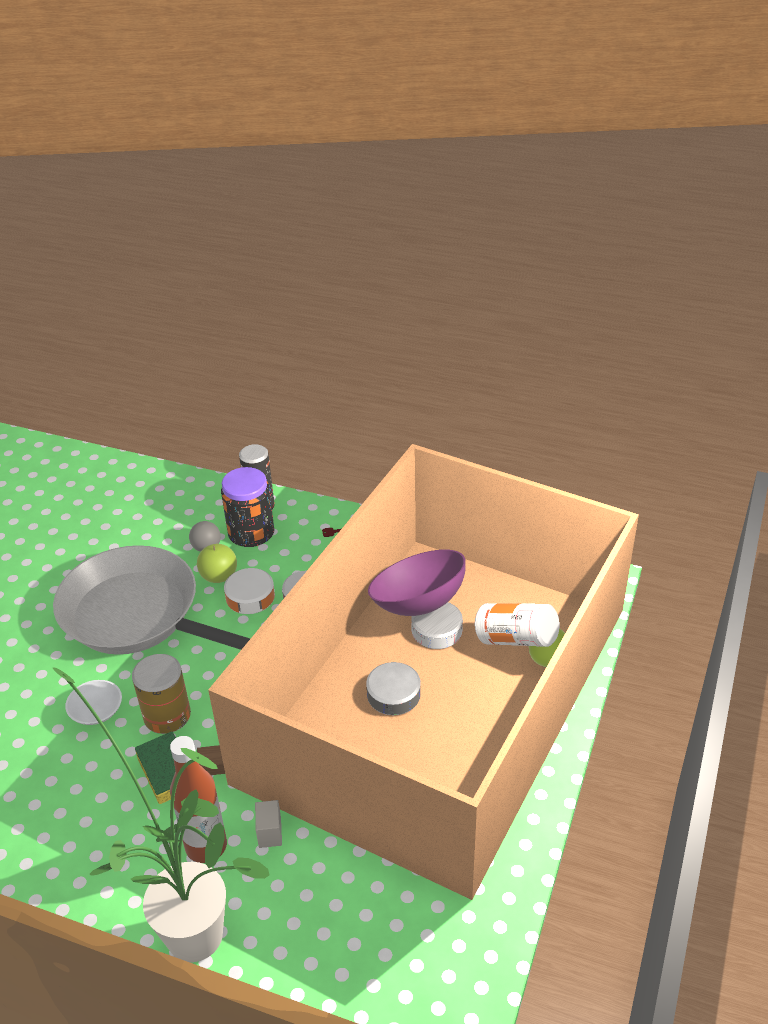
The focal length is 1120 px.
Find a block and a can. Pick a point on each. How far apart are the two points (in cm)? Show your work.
Block: at (268, 823), depth ≈ 155.8 cm
Can: at (161, 693), depth ≈ 166.9 cm
Difference across the image ≈ 23.6 cm
Depth difference = 166.9 - 155.8 = 11.1 cm
Distance = √(difference across the image² + depth difference²) = √(23.6² + 11.1²) = 26.1 cm
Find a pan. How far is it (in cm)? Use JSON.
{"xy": [131, 601], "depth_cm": 194.5}
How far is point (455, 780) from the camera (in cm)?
165.4
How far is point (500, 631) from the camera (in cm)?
175.7
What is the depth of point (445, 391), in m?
3.436
